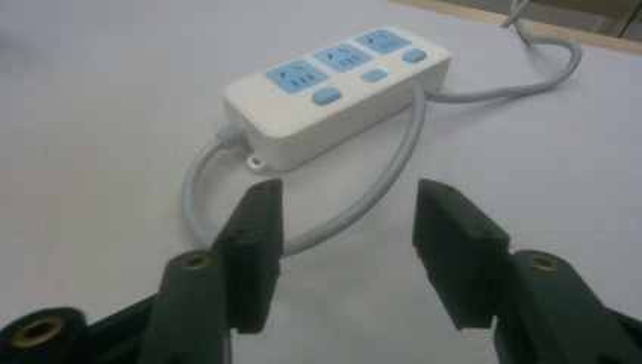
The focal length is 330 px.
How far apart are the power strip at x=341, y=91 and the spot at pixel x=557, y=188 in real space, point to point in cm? 14.6 cm
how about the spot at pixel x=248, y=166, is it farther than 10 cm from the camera yes
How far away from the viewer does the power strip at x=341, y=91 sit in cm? 21.4 cm
